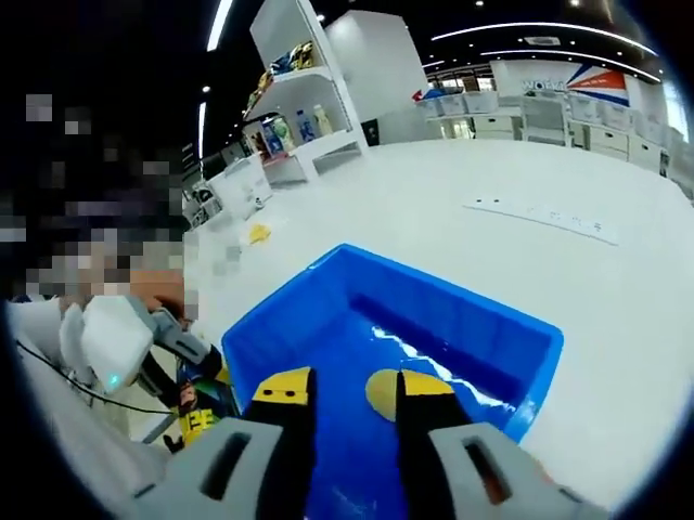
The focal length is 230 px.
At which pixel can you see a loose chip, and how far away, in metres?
(259, 232), 0.617 metres

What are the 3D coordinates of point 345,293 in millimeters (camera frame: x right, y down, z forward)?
(-16, 37, 264)

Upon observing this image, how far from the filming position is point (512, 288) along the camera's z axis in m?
0.208

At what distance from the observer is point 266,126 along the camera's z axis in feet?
3.269

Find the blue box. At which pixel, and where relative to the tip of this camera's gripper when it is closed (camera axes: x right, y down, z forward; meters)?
[477, 336], offset (0.077, 0.001, 0.019)

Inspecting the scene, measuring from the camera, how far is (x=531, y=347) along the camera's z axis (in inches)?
4.16

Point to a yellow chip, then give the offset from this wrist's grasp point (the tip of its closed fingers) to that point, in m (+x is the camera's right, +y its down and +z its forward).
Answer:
(380, 399), offset (0.005, 0.056, 0.031)

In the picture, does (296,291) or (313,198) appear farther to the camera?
(313,198)

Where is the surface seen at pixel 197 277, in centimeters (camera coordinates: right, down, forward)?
(-47.2, 5.0, 54.6)

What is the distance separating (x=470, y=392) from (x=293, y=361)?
7.09 inches

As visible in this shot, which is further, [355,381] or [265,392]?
[355,381]

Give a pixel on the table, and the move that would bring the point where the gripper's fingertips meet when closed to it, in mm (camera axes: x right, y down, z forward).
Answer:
(434, 206), offset (130, -158, 279)

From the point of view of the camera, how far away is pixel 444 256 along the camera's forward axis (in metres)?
0.290

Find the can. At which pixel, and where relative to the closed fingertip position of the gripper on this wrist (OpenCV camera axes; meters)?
(201,410), offset (-0.149, 0.075, 0.003)

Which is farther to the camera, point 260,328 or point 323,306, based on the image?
point 323,306

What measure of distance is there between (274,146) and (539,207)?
1184mm

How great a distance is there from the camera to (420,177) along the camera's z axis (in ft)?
1.827

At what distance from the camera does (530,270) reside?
0.215 m

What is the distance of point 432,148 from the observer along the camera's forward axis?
798 mm

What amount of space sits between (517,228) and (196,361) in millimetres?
436

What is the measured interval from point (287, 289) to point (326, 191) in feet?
1.874

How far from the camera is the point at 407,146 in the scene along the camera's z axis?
0.966 metres
